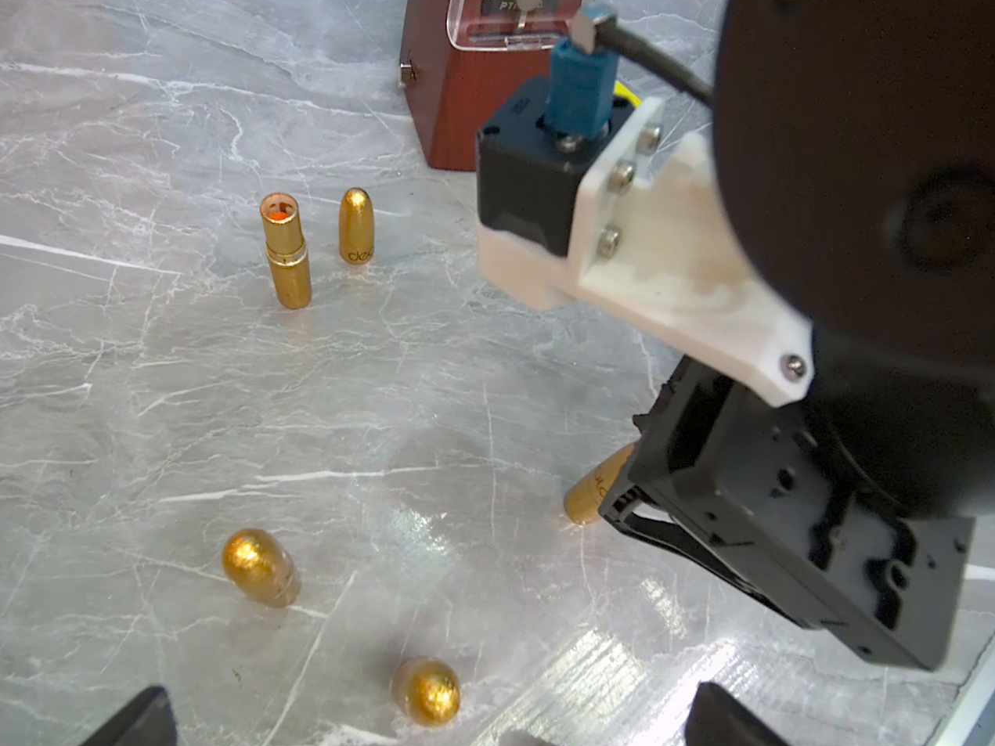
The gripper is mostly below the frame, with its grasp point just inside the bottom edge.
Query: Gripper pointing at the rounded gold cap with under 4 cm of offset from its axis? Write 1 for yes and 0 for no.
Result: 0
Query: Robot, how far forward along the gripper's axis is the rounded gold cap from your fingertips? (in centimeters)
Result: 22.1 cm.
